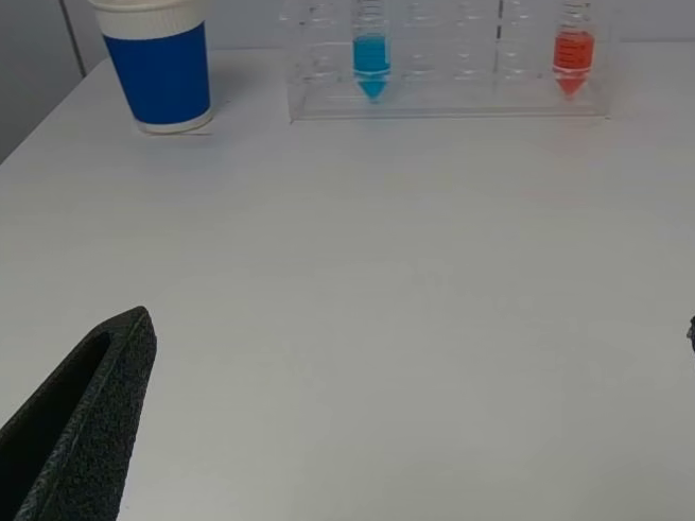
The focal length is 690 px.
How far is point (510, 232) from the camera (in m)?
0.391
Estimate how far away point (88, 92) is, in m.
0.570
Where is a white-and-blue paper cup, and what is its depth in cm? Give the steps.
Location: (151, 7)
Edges: (112, 58), (206, 52)
Size in the image = √((206 - 112)² + (58 - 52)²) = 94 px
Actual size ≈ 6.3 cm
Depth = focal length × actual size / size in the image = 690 × 6.3 / 94 = 46.2 cm
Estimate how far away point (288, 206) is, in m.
0.420
